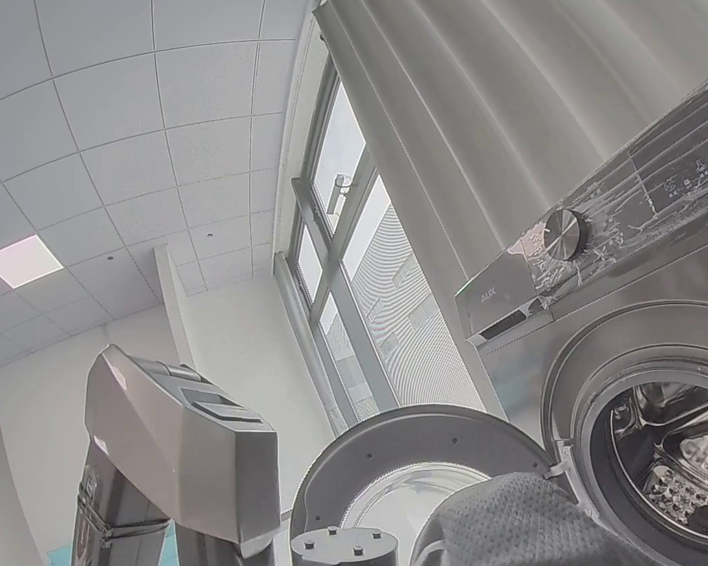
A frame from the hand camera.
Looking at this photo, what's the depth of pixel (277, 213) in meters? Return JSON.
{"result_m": 3.77}
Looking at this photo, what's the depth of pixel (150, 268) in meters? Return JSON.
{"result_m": 3.66}
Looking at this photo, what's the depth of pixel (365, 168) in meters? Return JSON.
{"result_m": 2.29}
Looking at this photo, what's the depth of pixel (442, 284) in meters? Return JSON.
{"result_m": 1.30}
